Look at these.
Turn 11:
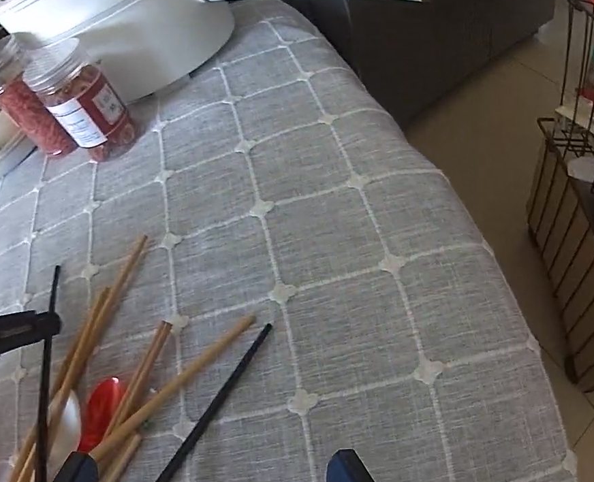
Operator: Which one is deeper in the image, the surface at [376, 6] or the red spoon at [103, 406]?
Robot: surface at [376, 6]
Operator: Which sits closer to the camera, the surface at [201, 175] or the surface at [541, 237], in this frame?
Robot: surface at [201, 175]
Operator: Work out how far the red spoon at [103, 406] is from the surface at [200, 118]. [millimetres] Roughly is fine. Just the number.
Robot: 259
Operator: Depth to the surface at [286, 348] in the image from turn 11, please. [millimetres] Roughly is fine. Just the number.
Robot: 235
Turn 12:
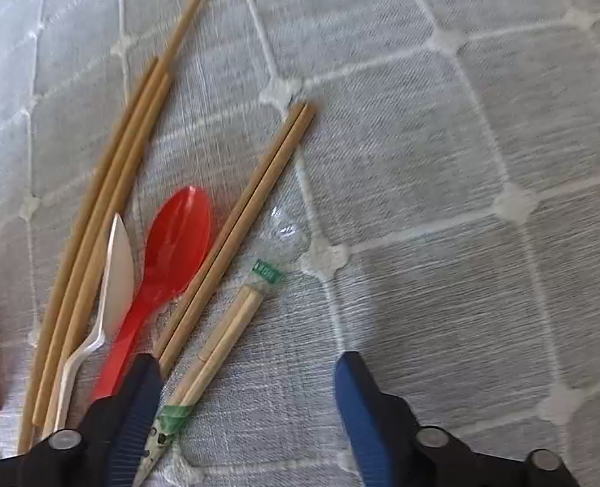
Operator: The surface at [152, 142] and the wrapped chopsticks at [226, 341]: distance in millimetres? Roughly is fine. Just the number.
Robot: 93
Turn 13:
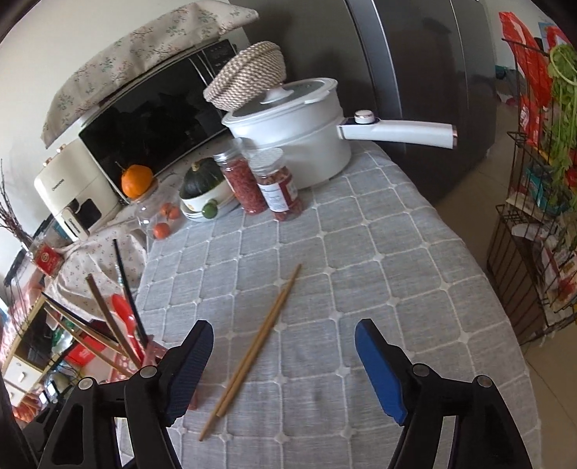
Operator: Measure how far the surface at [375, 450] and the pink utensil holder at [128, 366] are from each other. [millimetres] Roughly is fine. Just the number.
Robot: 304
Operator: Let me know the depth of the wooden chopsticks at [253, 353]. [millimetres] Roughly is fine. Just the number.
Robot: 265
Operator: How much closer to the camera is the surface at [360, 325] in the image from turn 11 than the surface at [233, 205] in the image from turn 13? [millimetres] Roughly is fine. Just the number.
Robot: 255
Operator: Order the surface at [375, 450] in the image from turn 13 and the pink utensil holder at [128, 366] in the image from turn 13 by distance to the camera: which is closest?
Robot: surface at [375, 450] in the image from turn 13
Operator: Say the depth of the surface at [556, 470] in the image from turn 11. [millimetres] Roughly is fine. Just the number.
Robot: 165
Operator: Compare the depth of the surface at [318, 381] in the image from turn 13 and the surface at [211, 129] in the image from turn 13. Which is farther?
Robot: surface at [211, 129] in the image from turn 13
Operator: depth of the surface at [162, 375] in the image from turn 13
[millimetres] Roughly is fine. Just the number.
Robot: 67
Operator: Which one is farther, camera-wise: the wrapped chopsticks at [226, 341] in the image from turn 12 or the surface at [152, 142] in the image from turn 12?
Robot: surface at [152, 142] in the image from turn 12
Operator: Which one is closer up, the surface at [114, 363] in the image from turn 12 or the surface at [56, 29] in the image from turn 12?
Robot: surface at [114, 363] in the image from turn 12
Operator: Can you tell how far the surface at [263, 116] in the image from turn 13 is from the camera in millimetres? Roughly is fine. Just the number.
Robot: 342
